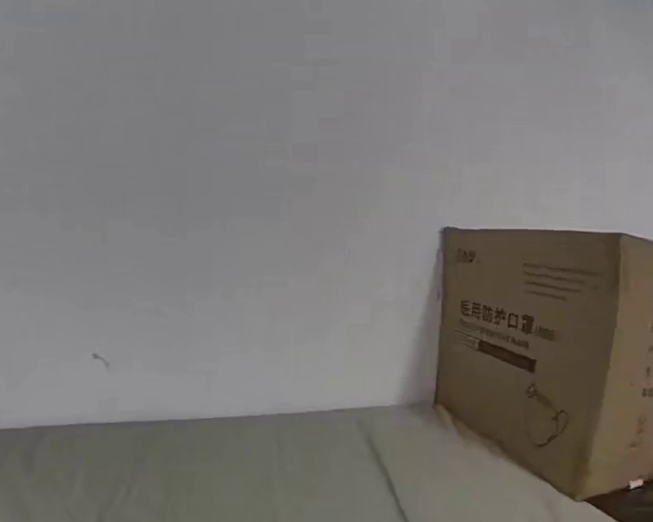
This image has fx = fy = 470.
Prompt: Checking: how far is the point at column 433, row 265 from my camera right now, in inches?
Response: That's 52.2 in.

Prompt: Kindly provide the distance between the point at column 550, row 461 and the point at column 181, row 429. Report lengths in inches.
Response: The distance is about 33.0 in.

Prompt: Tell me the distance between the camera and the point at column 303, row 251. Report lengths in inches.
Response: Approximately 47.0 in.

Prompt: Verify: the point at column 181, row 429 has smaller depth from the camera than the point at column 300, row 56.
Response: Yes.

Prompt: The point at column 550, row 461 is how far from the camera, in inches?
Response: 34.1 in from the camera.

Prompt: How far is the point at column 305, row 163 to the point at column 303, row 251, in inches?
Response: I'd say 8.9 in.

